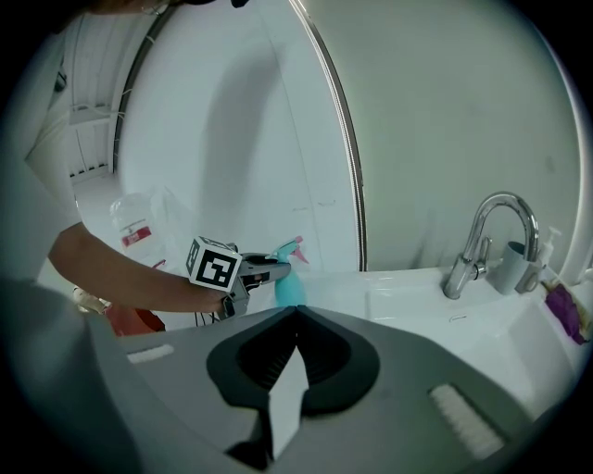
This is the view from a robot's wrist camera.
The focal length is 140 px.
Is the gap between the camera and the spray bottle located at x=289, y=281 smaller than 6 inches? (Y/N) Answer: N
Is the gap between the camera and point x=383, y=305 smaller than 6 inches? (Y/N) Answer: N
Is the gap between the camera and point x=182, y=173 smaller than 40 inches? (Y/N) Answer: Y
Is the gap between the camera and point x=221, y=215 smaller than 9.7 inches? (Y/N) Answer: N
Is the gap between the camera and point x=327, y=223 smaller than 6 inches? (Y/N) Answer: N
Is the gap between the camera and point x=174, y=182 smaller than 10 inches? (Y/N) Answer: N
